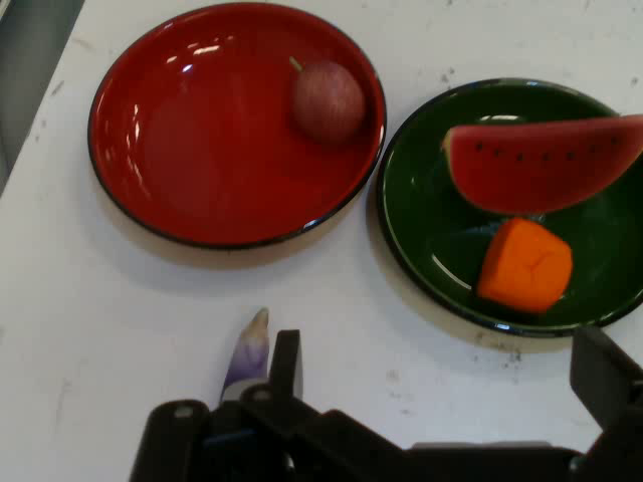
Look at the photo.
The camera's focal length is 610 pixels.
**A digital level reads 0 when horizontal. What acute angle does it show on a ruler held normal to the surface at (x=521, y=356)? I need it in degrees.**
90 deg

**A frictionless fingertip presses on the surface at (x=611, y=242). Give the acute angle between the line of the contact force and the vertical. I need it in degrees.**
6 deg

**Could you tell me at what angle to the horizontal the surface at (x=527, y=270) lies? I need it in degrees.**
19 deg

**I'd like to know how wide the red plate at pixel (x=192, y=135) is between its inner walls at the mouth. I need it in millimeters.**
229 mm

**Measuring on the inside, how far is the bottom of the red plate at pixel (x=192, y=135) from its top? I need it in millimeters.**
40 mm

